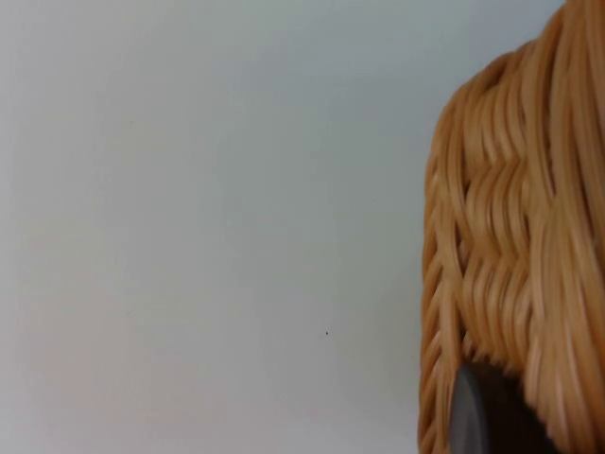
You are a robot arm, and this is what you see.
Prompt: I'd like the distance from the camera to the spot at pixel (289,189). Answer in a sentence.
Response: The image puts the spot at pixel (289,189) at a depth of 24.6 cm.

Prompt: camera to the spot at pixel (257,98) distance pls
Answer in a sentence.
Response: The distance from the camera to the spot at pixel (257,98) comes out to 24.1 cm.

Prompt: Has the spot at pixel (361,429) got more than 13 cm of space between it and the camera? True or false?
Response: True.

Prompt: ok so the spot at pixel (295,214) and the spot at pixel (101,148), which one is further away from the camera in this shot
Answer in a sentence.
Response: Of the pair the spot at pixel (295,214) and the spot at pixel (101,148), the one farther out is the spot at pixel (295,214).

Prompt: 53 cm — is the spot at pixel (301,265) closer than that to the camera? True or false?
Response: True.

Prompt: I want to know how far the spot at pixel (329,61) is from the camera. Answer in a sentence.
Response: The distance from the camera to the spot at pixel (329,61) comes out to 25.6 cm.

